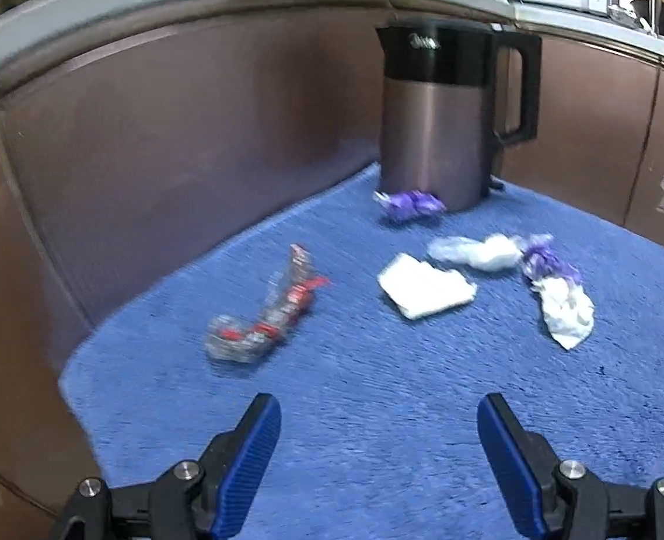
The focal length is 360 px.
How long would a straight line from the point at [209, 490] to the metal kettle at [443, 115] be? Answer in metres. Just the number. 0.402
Tell me the distance between the blue fluffy mat at [385, 465] and the crumpled white tissue at [566, 307]. Answer in metres. Just the number. 0.193
Estimate depth: the point at [115, 76]. Answer in metres. Just the number. 0.258
dist the point at [142, 468] to the folded white tissue at [426, 293]? Answer in metres. Just the number. 0.265
Depth ordering question: the folded white tissue at [426, 293] in front of the metal kettle at [443, 115] relative to the camera? yep
is the crumpled white tissue at [566, 307] behind the blue fluffy mat at [385, 465] depth-wise yep
Depth of the point at [218, 293] from the viewer? Answer in metres. Just the number. 0.346
